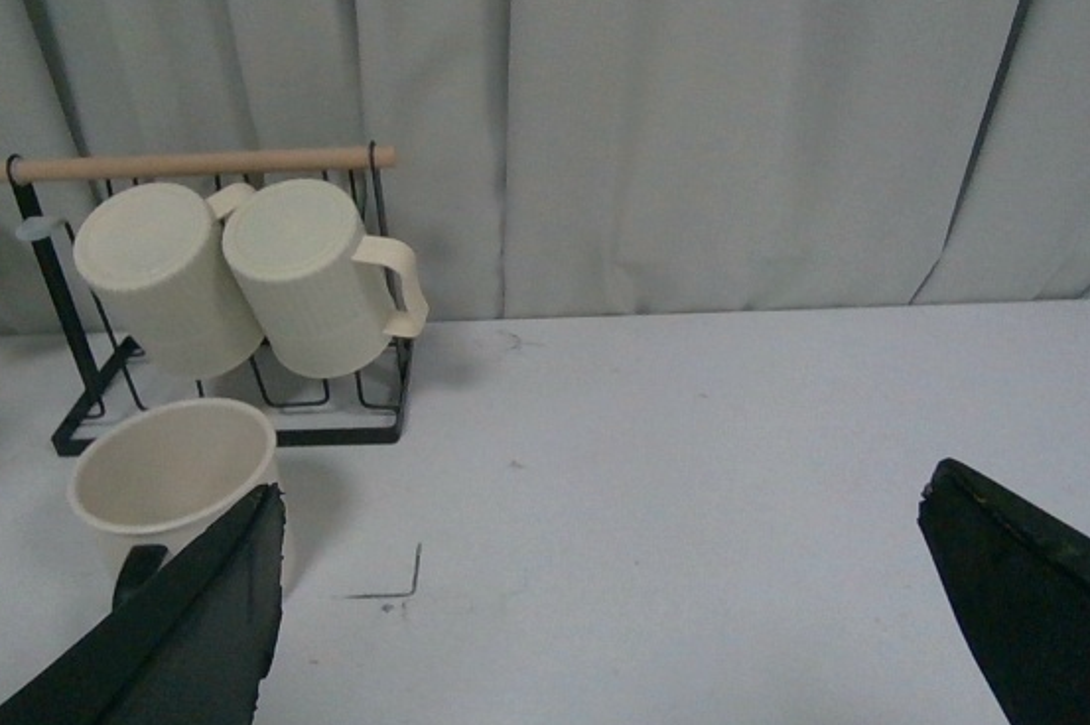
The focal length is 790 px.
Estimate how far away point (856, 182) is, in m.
0.556
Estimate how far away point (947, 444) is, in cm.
49.7
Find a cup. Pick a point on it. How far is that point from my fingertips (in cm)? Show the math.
Where the fingertips would meet: pixel (569, 489), depth ~ 10.0 cm
Cup: pixel (306, 264), depth ~ 40.7 cm
Forward = object depth - fingertip depth = 40.7 - 10.0 = 30.7 cm
Right of the fingertips ~ -11.2 cm
Down from the fingertips ~ -4.7 cm
Straight-line distance = sqrt(forward**2 + right**2 + down**2) = sqrt(30.7**2 + (-11.2)**2 + (-4.7)**2) = 33.0 cm
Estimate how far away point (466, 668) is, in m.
0.367
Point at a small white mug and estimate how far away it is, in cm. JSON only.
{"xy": [148, 245], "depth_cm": 41.2}
